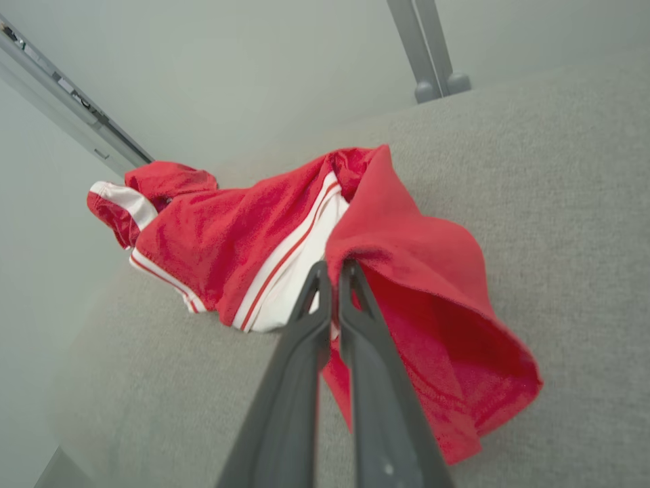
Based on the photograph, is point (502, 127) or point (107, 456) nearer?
point (502, 127)

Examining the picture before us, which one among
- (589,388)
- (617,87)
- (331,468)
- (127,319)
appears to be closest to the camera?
(589,388)

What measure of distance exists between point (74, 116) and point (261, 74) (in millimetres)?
654

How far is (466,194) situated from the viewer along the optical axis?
27.3 cm

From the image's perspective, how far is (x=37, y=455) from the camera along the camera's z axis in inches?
31.52

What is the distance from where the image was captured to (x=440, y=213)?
27.5cm

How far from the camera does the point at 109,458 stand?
333 mm

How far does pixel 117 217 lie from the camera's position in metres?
0.48

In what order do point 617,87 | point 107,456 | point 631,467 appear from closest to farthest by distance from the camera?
point 631,467, point 617,87, point 107,456

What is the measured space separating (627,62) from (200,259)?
16.64 inches

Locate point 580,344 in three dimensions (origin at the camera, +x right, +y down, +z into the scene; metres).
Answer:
(0.137, 0.054, 0.177)

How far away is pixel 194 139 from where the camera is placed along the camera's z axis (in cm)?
107.0

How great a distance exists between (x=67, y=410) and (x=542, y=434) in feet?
1.72

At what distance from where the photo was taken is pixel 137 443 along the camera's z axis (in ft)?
1.05

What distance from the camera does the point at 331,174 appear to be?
277mm

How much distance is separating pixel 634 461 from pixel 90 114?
1400mm

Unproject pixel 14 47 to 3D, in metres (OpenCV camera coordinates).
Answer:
(-0.879, -0.558, 0.894)

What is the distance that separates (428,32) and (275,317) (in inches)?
23.79

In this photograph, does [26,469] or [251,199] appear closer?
[251,199]

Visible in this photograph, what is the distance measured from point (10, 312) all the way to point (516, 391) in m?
1.05

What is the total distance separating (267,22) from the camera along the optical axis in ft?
2.26

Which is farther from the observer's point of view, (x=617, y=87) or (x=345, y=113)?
(x=345, y=113)

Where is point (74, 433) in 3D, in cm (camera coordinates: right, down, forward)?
(-30.0, 22.8, 38.9)
